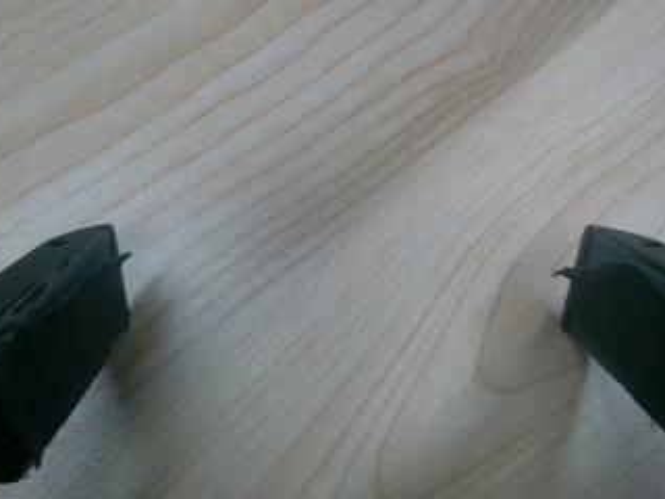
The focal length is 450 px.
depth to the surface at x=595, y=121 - 12.3 cm.
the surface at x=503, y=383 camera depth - 9.7 cm.
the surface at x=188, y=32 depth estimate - 12.6 cm.
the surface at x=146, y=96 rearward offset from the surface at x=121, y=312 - 3.0 cm.
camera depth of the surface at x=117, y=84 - 11.8 cm.
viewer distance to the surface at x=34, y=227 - 10.3 cm.
